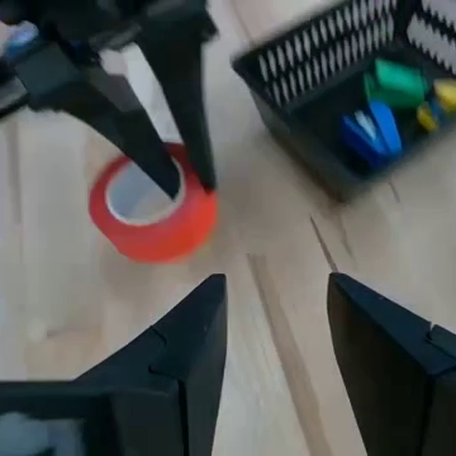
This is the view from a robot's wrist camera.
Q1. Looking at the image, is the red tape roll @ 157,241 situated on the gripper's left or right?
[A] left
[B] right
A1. [A] left

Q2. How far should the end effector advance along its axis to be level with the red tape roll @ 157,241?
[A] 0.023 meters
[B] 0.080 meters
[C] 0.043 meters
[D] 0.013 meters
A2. [B] 0.080 meters

